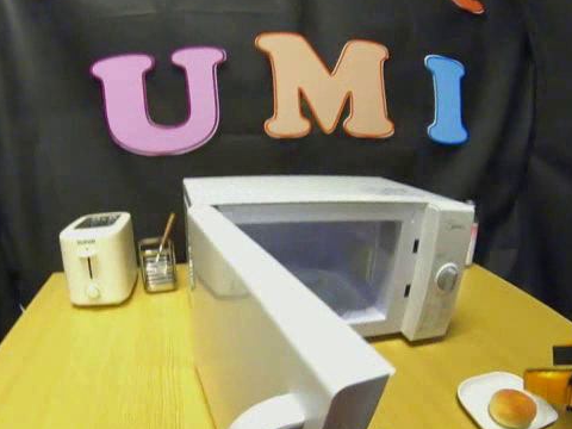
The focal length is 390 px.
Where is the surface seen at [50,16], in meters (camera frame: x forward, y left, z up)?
(0.679, 0.488, 0.589)

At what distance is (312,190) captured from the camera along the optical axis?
54.8 centimetres

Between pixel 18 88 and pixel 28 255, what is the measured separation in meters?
0.476

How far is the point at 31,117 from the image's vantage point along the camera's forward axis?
0.723m

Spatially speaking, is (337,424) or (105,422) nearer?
(337,424)

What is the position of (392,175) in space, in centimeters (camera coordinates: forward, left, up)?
(97.5, -28.4, 12.2)

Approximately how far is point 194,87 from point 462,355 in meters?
0.788

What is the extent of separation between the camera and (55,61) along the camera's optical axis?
710 millimetres

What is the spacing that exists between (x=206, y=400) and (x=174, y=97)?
2.342ft

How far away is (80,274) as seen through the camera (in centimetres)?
58.2

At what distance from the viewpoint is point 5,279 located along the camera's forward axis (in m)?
0.723

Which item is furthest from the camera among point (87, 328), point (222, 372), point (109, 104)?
point (109, 104)

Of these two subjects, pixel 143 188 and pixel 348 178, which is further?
pixel 143 188

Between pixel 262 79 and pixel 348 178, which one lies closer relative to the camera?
pixel 348 178

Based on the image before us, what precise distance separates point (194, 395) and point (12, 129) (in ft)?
2.548

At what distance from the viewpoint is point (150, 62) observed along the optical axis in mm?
772

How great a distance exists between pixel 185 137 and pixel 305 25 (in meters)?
0.440

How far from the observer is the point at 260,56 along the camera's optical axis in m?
0.822

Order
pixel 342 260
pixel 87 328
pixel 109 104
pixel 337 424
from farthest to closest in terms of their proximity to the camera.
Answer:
1. pixel 109 104
2. pixel 342 260
3. pixel 87 328
4. pixel 337 424

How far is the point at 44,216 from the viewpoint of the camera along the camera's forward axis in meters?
0.776

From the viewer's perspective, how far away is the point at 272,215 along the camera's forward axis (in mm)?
450

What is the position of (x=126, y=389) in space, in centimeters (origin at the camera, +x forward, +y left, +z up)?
(38.5, 18.5, -24.0)
